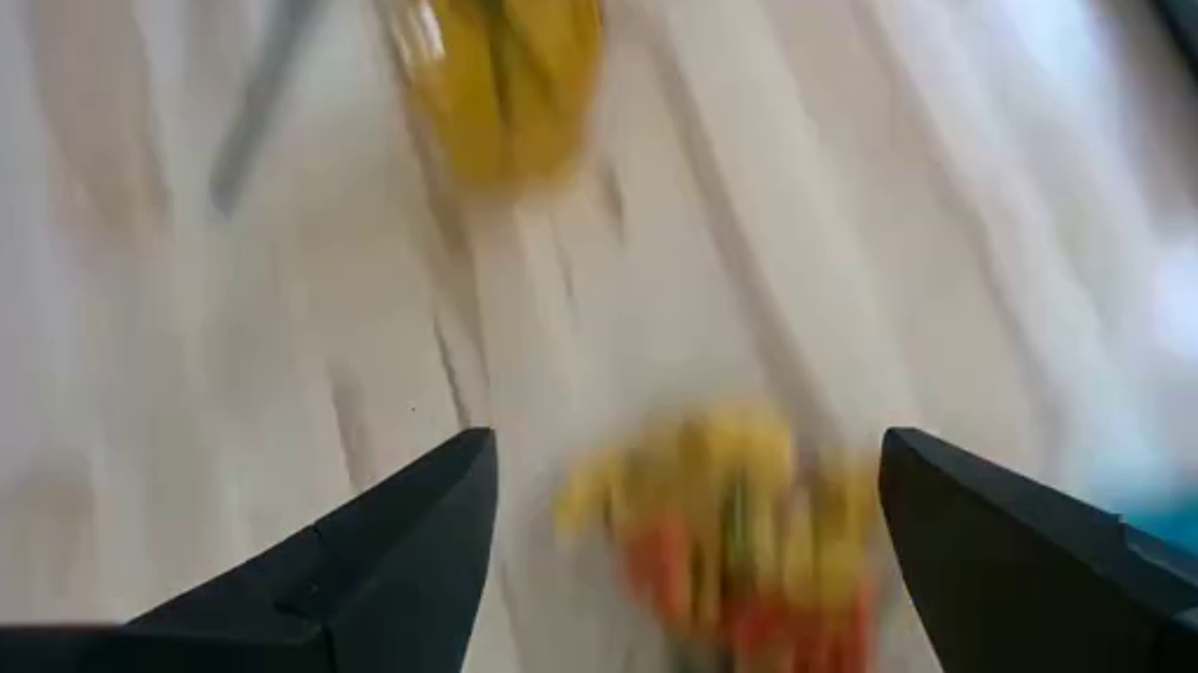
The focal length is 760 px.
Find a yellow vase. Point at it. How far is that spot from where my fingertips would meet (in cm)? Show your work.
Where the fingertips would meet: pixel (709, 466), depth ≈ 10.9 cm
Yellow vase: pixel (507, 134), depth ≈ 26.0 cm
Ahead = object depth - fingertip depth = 26.0 - 10.9 = 15.1 cm
Right of the fingertips ≈ -5.5 cm
Down from the fingertips ≈ -8.8 cm
Total distance = √(ahead² + right² + down²) = √(15.1² + (-5.5)² + (-8.8)²) = 18.3 cm
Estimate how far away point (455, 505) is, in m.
0.086
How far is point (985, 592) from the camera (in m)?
0.081
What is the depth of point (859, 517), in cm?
28.1
